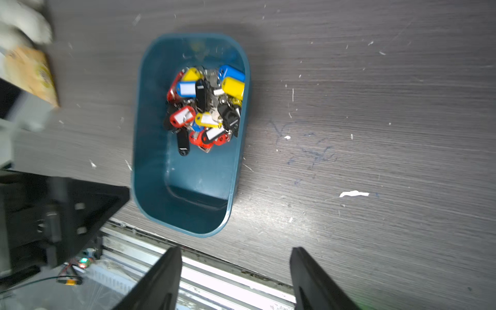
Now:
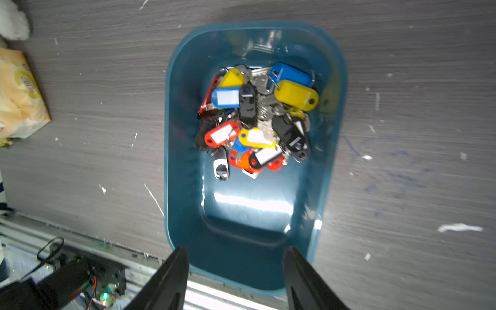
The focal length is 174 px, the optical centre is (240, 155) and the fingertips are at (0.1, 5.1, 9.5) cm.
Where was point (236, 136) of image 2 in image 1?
[193, 119]
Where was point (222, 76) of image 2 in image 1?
[184, 72]
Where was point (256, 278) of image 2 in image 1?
[198, 229]
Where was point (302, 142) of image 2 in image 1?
[238, 123]
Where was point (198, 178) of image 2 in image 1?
[164, 153]
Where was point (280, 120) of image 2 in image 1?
[225, 107]
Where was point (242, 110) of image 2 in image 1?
[198, 99]
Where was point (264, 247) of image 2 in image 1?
[212, 210]
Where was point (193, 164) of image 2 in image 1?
[161, 141]
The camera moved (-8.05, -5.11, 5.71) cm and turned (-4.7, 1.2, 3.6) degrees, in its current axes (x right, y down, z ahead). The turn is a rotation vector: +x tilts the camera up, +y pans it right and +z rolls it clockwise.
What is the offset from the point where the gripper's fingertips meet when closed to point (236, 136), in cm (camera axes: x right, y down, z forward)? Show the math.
Same point in image 1: (193, 119)
Lens distortion: small
With the camera's turn undone = (193, 119) rotated by (4.7, -1.2, -3.6) degrees = (185, 107)
Parallax in x = 185 - 236 = -51 px
Pixels from centre = 185 - 240 = -55 px
Depth = (focal length · move right - pixels from centre · move ahead) / parallax = (174 · (-8.05) - (-55) · 5.71) / (-51) = (-1400.7 - (-314.05)) / (-51) = -1086.65 / (-51) = 21.3 cm
Right of the camera = (x - centre x) · depth / focal length = (236 - 240) · 21.3 / 174 = -0.5 cm
Down from the camera = (y - centre y) · depth / focal length = (136 - 155) · 21.3 / 174 = -2.3 cm
Offset = (right, down, depth) - fingertips = (-0.5, -2.3, 21.3) - (0.1, 5.1, 9.5) = (-0.6, -7.4, 11.8) cm
Between the fingers? no
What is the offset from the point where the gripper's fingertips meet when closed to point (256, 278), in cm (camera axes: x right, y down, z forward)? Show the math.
Same point in image 1: (198, 229)
Lens distortion: small
With the camera's turn undone = (198, 229) rotated by (4.7, -1.2, -3.6) degrees = (200, 216)
Parallax in y = 216 - 278 = -62 px
Pixels from centre = 216 - 155 = 61 px
Depth = (focal length · move down - pixels from centre · move ahead) / parallax = (174 · (-5.11) - 61 · 5.71) / (-62) = (-889.14 - 348.31) / (-62) = -1237.45 / (-62) = 20.0 cm
Right of the camera ≈ 1.8 cm
Down from the camera ≈ 13.2 cm
Offset = (right, down, depth) - fingertips = (1.8, 13.2, 20.0) - (0.1, 5.1, 9.5) = (1.7, 8.1, 10.5) cm
Between the fingers? no
